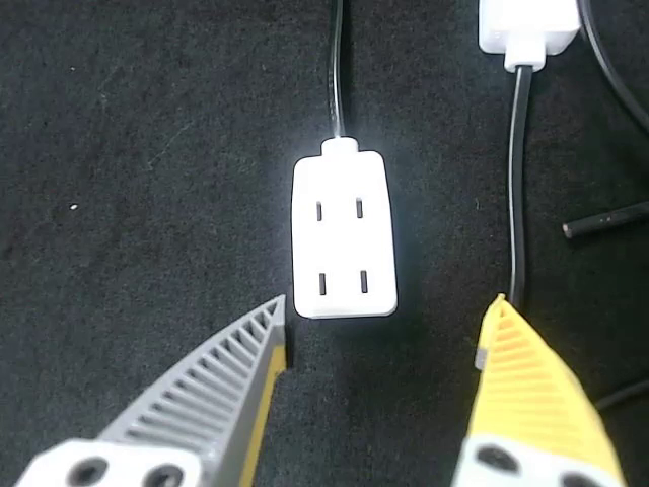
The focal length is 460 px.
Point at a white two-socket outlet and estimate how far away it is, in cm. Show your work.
Position in the image: (341, 217)
Opposite edges: (338, 138), (346, 316)
Span in pixels = √((346 − 338)² + (316 − 138)²) = 178 px
Physical span ≈ 5.6 cm
Distance from the camera = focal length × physical span / span in pixels = 460 × 5.6 / 178 = 14.5 cm
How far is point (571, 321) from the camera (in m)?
0.14
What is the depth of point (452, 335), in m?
0.14
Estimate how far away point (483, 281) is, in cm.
14.3
